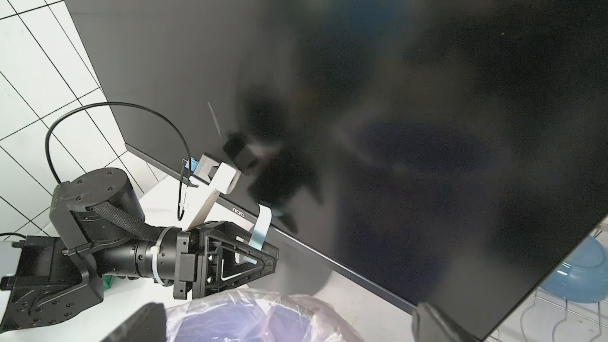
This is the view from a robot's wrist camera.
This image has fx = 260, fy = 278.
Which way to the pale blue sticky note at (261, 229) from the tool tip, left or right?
Left

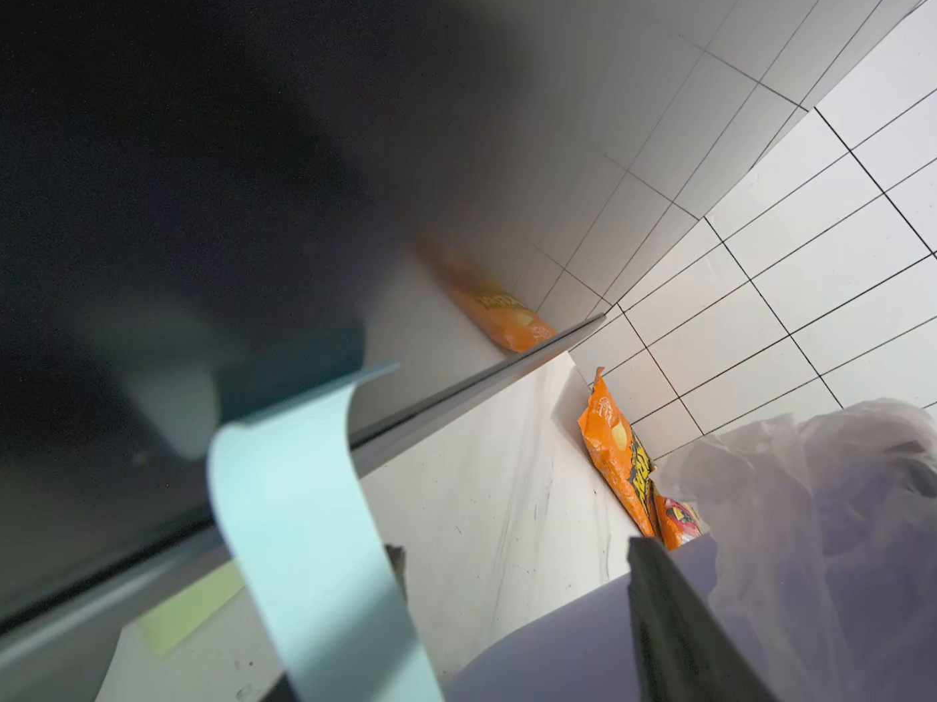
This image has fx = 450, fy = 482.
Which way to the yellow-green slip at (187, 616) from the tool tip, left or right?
Left

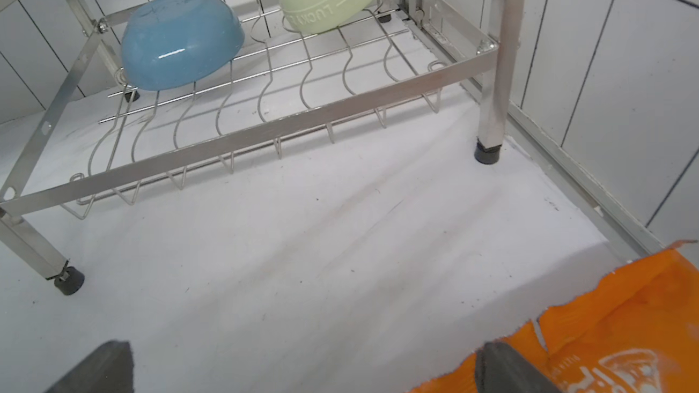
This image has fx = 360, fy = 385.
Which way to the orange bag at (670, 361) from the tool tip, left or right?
Right

